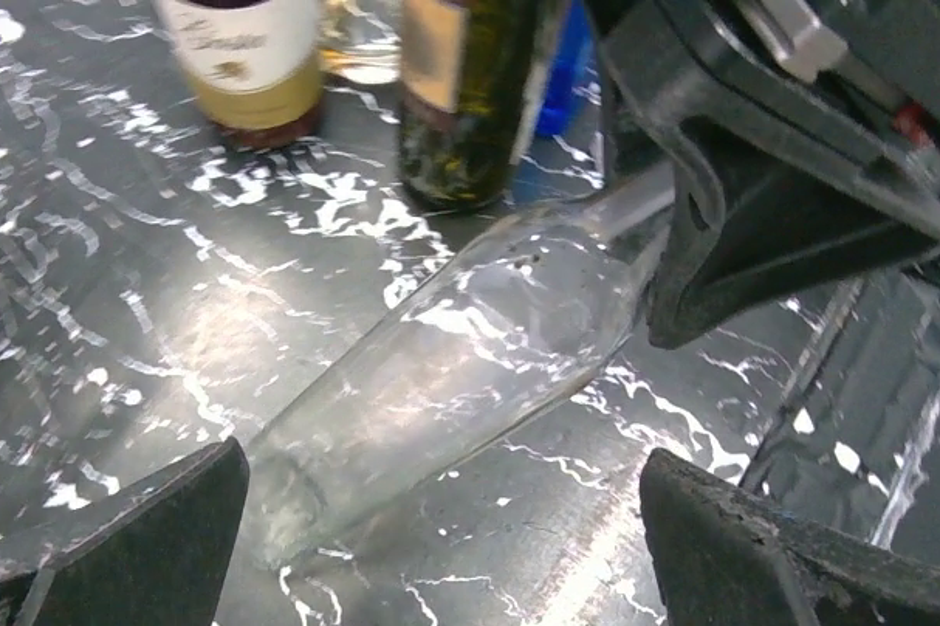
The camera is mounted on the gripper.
Would getting the blue container @ <562, 101> to the dark green bottle @ <476, 42> involve moving it closer to the camera or farther from the camera?
closer
Would reaching the wine bottle @ <243, 39> require the gripper fingertips to move farther than 300 millimeters in a straight line?
nope
Horizontally in the image, which side of the dark green bottle @ <476, 42> is the gripper on?
left
Does a leftward translation of the gripper move it toward the blue container @ <562, 101>?
nope
